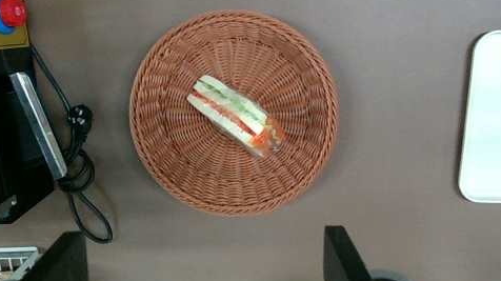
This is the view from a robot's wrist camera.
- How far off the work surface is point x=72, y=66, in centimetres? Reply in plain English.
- It's 0.0 centimeters up.
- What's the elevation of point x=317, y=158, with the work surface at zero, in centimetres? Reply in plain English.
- Its height is 4.7 centimeters.
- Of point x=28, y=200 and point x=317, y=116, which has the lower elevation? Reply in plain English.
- It's point x=317, y=116.
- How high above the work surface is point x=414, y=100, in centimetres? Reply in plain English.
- Its height is 0.0 centimeters.
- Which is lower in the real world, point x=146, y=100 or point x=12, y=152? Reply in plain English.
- It's point x=146, y=100.
